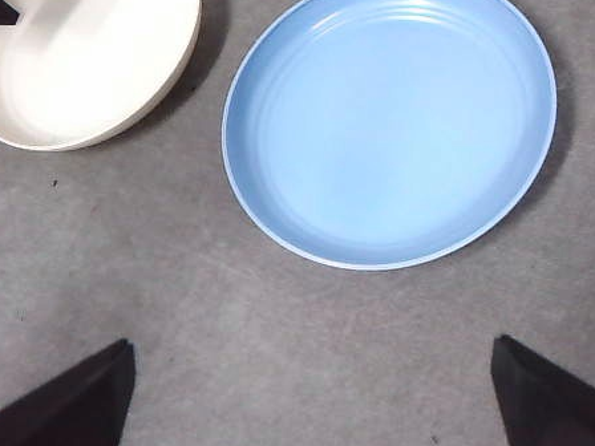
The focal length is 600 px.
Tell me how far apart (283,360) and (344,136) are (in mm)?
144

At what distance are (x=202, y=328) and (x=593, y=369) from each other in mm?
218

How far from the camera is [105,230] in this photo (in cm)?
41.5

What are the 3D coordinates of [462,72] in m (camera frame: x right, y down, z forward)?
(0.103, -0.094, 0.370)

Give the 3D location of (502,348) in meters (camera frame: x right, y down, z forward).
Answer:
(0.040, 0.024, 0.116)

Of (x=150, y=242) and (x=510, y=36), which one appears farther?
(x=150, y=242)

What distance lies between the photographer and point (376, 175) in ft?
1.197

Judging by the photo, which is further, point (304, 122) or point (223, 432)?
point (304, 122)

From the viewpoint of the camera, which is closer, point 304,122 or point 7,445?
point 7,445

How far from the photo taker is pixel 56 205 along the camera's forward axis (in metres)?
0.435

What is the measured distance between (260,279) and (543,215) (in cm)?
16.9

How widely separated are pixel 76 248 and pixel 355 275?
197 millimetres

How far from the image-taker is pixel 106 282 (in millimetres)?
400

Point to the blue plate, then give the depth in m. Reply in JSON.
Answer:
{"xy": [389, 114], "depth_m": 0.376}

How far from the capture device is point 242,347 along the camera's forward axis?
358 millimetres

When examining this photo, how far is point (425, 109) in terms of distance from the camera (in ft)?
1.213

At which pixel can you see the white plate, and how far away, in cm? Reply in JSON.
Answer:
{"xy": [77, 28], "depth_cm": 48.0}

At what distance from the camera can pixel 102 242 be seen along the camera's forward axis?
1.352 feet

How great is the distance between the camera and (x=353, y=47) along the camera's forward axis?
15.64 inches
